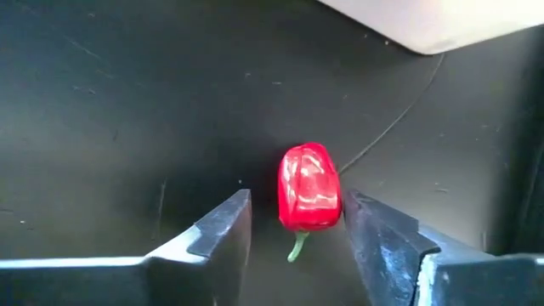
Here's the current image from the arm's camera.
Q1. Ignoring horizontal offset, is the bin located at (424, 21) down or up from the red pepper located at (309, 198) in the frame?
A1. up

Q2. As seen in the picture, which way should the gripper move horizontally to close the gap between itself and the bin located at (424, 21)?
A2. right

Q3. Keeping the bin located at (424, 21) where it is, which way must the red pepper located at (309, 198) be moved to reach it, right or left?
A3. right

